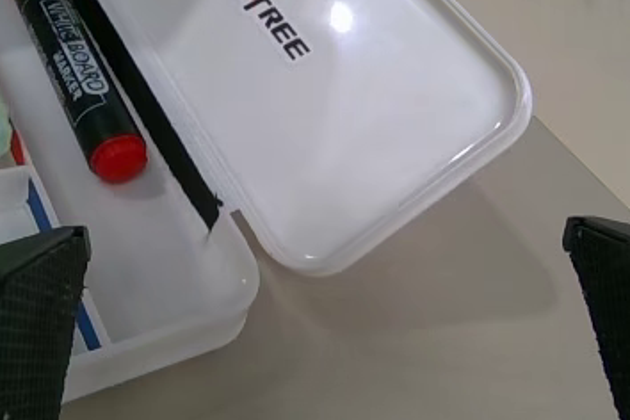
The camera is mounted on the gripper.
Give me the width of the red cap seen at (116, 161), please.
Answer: Close to 0.018 m.
